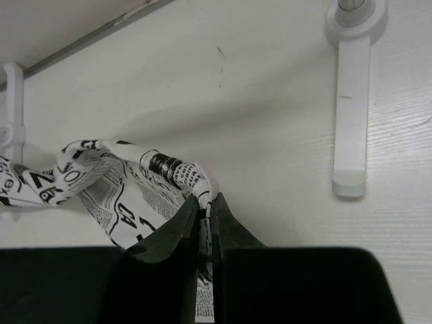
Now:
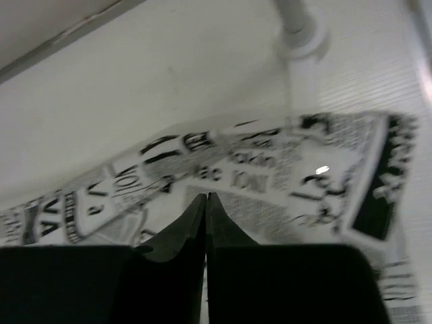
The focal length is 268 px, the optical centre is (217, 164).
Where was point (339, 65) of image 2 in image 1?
[394, 48]
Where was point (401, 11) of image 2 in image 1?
out of view
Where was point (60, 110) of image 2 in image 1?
[112, 84]
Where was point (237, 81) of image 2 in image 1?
[285, 62]
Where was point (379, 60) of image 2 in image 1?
out of view
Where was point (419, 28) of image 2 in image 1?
out of view
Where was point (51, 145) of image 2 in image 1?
[99, 116]
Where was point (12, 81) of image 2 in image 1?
[73, 58]
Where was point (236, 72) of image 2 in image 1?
[284, 53]
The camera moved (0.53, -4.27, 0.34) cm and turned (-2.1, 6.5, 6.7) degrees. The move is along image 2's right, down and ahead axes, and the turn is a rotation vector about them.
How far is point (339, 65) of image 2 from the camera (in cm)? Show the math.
Same point in image 1: (394, 48)
Lens distortion: small
Corrected for the turn = (394, 48) rotated by (2.1, -6.5, -6.7) degrees = (342, 26)
Disparity in y = 26 - 65 = -39 px
Pixels from centre = 26 - 164 = -138 px
Depth = (focal length * move down - pixels from centre * move ahead) / disparity = (268 * (-4.27) - (-138) * 0.34) / (-39) = (-1144.36 - (-46.92)) / (-39) = -1097.44 / (-39) = 28.1 cm
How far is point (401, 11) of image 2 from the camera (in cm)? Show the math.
Same point in image 1: out of view, so can't triangulate
Depth by eye ≈ 26.1 cm
